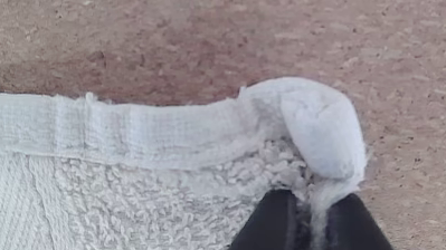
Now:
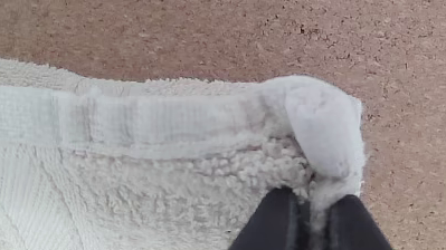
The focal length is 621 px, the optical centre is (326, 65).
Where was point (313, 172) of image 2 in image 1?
moved
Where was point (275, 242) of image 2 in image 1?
on the gripper
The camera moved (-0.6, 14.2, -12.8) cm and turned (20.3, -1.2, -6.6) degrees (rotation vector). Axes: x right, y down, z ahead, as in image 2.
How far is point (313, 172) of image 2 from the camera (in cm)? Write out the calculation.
Same point in image 1: it moved, so can't triangulate
Depth ≈ 9.8 cm
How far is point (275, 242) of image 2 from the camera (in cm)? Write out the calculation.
Same point in image 1: it moves with the camera, so can't triangulate
Depth ≈ 7.2 cm
